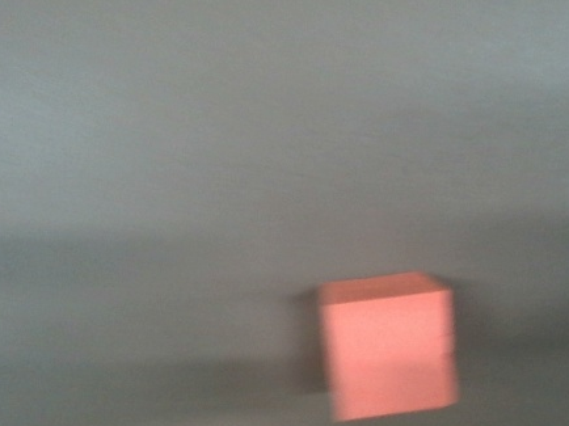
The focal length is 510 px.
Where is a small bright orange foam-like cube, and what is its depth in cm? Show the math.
Pixel: (386, 325)
Endpoints: (325, 352), (453, 337)
Span in the image = sqrt((453 - 325)^2 + (352 - 337)^2) = 129 px
Physical span ≈ 6.4 cm
Depth = focal length * physical span / span in the image = 510 * 6.4 / 129 = 25.3 cm
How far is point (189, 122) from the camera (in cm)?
27.8
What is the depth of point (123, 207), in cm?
28.6
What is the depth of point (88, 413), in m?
0.31
